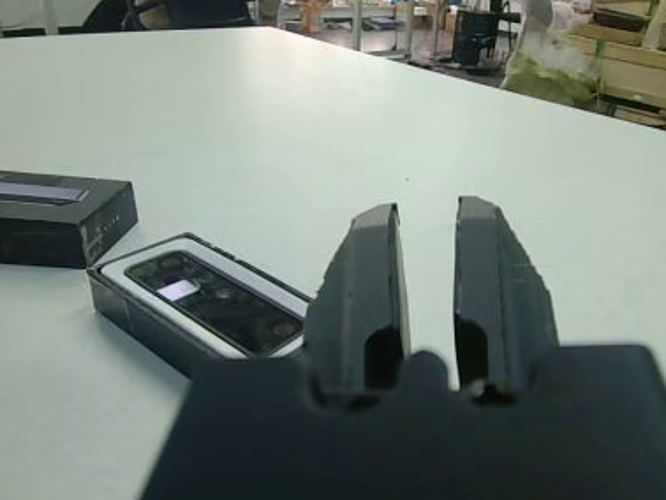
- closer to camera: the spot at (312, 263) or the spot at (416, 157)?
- The spot at (312, 263).
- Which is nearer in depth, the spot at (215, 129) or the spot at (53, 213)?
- The spot at (53, 213).
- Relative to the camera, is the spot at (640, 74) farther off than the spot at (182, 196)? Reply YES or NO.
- YES.
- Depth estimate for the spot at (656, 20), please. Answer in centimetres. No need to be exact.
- 238 cm.
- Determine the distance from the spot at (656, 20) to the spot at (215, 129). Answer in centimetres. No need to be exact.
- 278 cm.
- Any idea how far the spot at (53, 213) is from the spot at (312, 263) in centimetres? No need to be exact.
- 13 cm.
